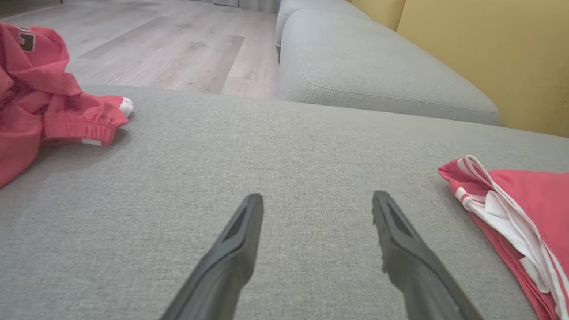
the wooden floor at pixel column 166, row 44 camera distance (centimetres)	190.5
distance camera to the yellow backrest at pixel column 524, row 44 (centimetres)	69.2
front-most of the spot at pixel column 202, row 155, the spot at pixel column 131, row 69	spot at pixel column 202, row 155
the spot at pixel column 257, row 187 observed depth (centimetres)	25.6
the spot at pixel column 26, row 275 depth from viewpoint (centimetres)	17.9
